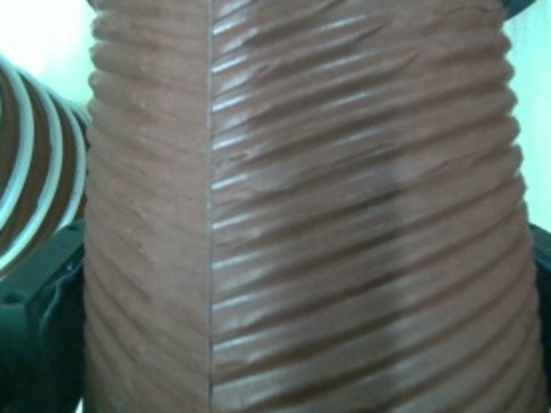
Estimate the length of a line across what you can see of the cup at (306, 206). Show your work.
Real size ≈ 6.5 cm
Opposite edges: (87, 206), (523, 206)
Size in the image = 523 - 87 = 436 px
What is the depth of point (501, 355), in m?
0.056
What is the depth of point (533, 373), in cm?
6.2
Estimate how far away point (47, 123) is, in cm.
14.8
